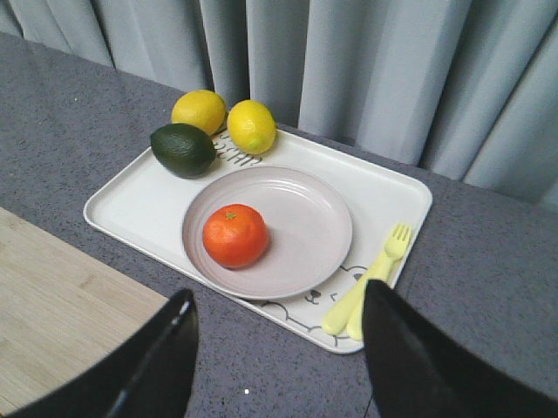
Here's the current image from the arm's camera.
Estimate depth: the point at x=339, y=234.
Estimated at 520 millimeters.

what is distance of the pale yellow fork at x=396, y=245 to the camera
Approximately 500 millimeters.

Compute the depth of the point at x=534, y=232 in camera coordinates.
Maybe 533 millimeters.

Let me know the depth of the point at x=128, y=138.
646 millimeters or so.

